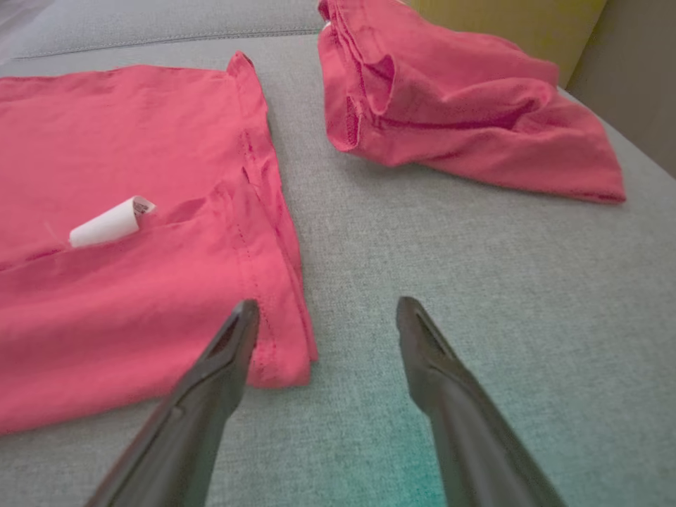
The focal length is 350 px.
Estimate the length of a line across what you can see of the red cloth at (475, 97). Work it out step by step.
Physical size ≈ 15.3 cm
Endpoints: (322, 70), (598, 120)
Size in the image = sqrt((598 - 322)^2 + (120 - 70)^2) = 280 px
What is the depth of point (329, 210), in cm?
16.8
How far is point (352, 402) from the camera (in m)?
0.120
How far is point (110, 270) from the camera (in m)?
0.137
